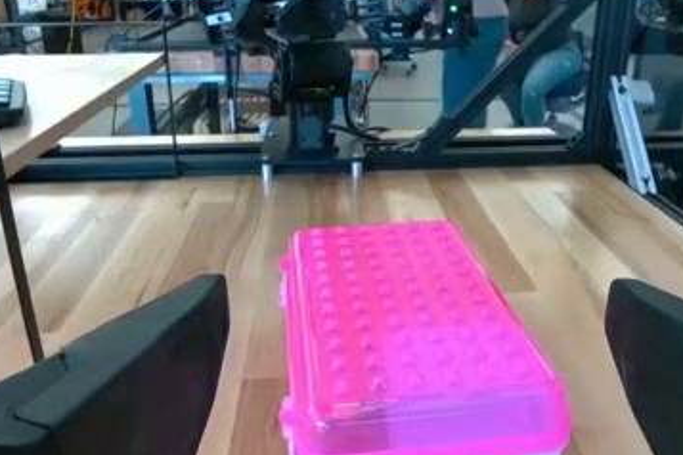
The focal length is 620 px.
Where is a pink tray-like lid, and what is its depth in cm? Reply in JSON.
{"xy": [423, 383], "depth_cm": 27.8}
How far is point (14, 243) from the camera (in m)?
0.332
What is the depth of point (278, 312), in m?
0.451
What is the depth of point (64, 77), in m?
0.536
